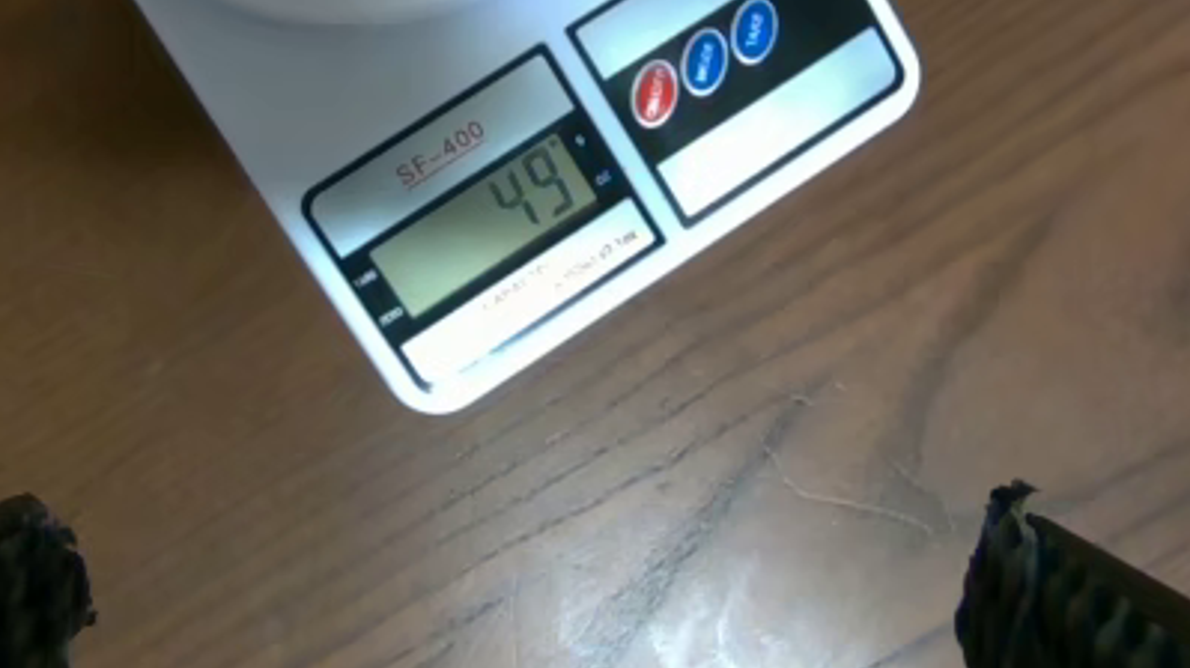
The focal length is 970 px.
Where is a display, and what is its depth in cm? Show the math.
Pixel: (478, 228)
Edges: (388, 286), (574, 166)
Span in the image = √((574 - 388)² + (286 - 166)²) = 221 px
True span ≈ 5.1 cm
Distance = focal length · true span / span in the image = 970 · 5.1 / 221 = 22.4 cm
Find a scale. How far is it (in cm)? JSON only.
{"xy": [505, 147], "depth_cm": 22.5}
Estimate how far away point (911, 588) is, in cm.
25.1
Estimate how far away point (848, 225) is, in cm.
25.2
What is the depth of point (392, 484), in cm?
24.0
